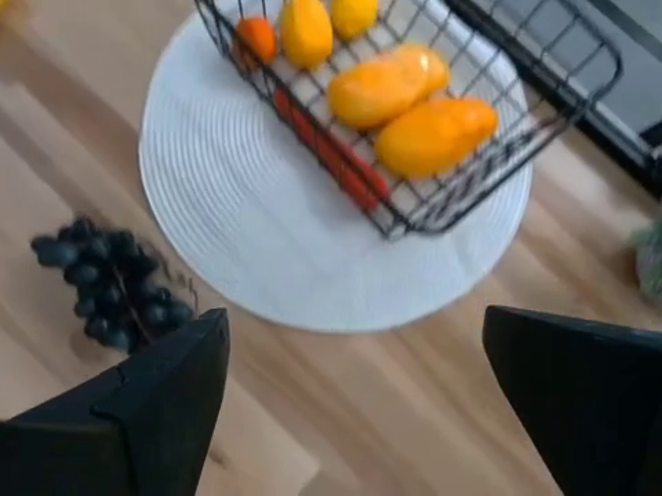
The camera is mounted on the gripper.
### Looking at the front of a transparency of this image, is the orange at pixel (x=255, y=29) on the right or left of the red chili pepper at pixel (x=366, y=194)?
left

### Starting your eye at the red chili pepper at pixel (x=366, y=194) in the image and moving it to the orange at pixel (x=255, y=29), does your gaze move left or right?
left

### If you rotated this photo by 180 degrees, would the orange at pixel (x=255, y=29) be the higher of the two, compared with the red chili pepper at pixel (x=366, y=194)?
no

